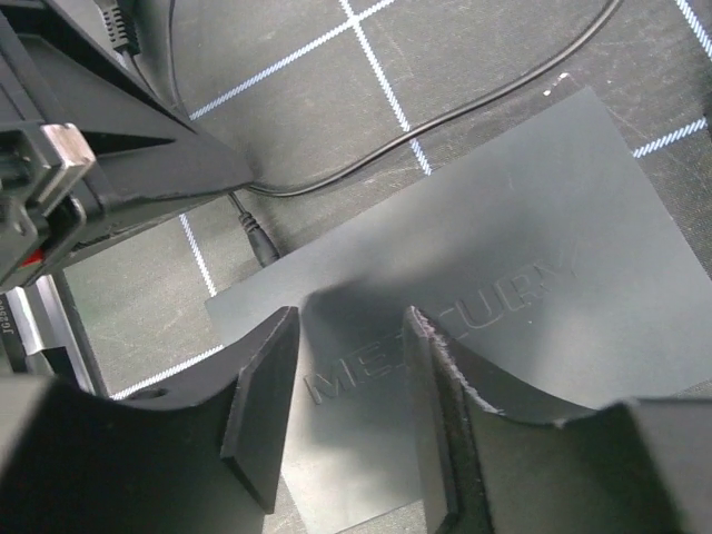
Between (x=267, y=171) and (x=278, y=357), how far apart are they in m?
0.10

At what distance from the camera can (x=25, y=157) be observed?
0.281 ft

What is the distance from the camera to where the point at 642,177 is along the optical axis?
0.14 meters

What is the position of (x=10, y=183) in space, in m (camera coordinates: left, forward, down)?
(0.070, 0.087, -0.017)

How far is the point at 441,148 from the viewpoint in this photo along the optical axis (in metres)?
0.18

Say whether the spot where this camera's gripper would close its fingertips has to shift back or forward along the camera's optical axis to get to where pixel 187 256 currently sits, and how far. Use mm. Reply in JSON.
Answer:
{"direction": "forward", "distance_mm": 50}

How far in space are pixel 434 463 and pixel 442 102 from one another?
13.7 centimetres

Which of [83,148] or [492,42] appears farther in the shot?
[492,42]

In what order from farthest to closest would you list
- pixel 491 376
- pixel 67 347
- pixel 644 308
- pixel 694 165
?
pixel 67 347 → pixel 694 165 → pixel 644 308 → pixel 491 376

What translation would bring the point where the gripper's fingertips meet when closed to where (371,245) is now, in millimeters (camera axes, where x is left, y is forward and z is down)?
(-8, 5, -25)

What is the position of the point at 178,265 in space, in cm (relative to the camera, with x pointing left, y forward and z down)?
(8.2, 20.0, -0.1)

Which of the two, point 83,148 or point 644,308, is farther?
point 644,308

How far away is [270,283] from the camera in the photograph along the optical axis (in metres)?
0.16

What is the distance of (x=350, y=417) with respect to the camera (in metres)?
0.15

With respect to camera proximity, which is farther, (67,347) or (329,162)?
(67,347)

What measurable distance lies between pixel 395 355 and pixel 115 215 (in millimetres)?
97

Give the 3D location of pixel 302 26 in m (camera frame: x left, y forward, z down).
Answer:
(0.024, 0.190, -0.106)

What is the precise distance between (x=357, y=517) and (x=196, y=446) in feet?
0.38

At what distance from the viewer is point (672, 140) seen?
6.24 inches

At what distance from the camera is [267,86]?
0.633 ft

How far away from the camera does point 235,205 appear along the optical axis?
193mm

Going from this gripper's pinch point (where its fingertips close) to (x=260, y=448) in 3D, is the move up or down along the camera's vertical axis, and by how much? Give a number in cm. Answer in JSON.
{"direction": "down", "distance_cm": 2.3}

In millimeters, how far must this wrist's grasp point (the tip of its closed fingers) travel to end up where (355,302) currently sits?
8

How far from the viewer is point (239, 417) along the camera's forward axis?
0.08 metres

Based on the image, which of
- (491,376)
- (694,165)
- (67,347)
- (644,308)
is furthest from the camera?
(67,347)

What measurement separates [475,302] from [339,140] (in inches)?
3.52
